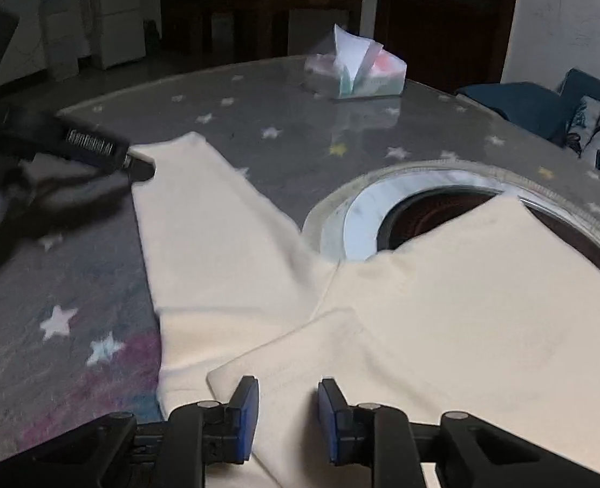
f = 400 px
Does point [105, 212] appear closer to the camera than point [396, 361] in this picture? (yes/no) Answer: No.
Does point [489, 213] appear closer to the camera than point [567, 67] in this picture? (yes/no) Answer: Yes.
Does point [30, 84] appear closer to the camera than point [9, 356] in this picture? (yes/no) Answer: No.
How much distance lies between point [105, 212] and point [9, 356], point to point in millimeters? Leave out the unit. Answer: 139
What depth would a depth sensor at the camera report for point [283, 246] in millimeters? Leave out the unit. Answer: 245
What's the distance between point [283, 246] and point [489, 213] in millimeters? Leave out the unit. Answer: 173
